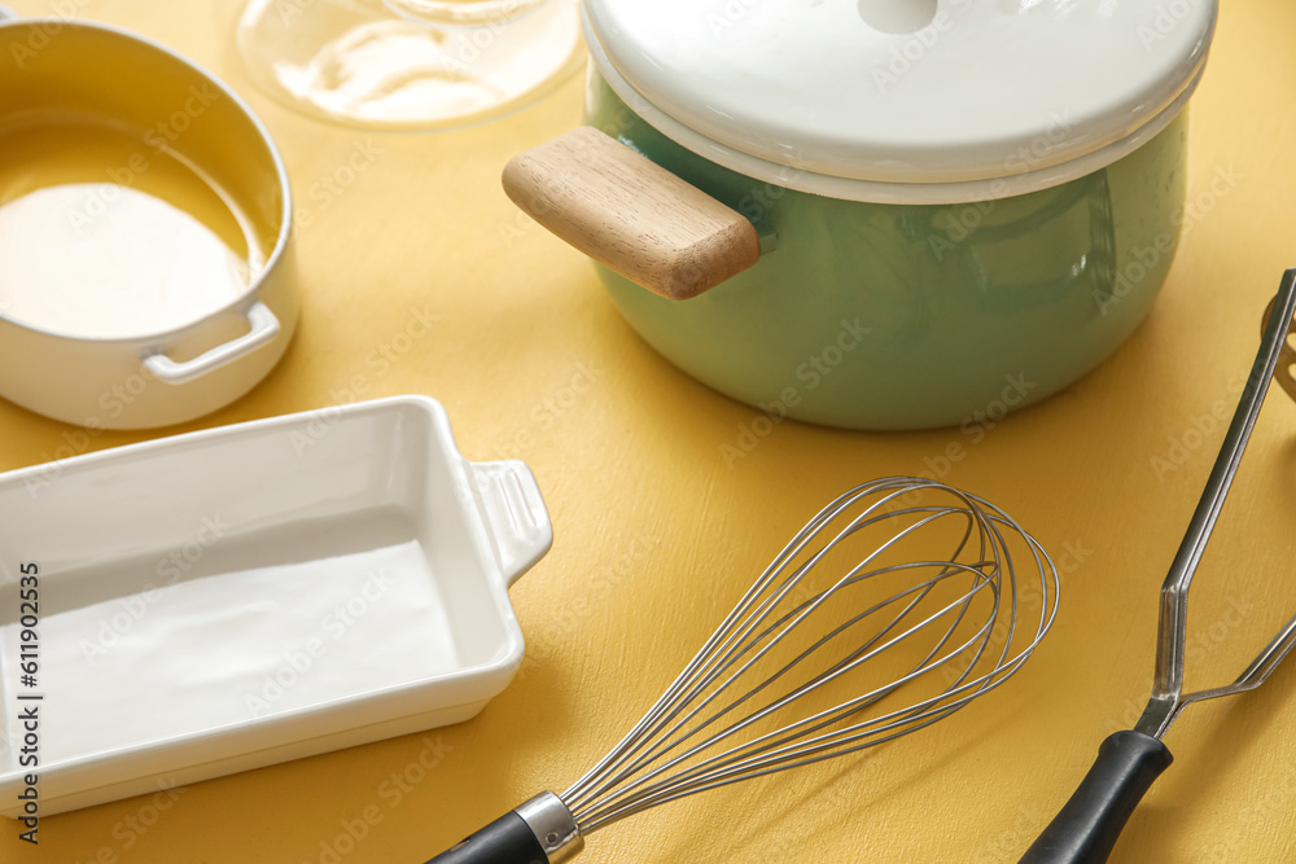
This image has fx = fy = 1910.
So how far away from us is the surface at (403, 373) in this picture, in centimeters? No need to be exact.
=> Its depth is about 73 centimeters.
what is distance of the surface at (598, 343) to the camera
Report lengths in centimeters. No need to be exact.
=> About 75 centimeters.
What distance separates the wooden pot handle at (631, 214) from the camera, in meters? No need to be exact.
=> It's about 0.61 meters away.
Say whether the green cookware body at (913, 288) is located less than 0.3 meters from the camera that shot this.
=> Nope
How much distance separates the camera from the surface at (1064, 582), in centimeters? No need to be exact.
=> Roughly 67 centimeters.
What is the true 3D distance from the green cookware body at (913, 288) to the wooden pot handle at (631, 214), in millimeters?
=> 98 millimeters or so.
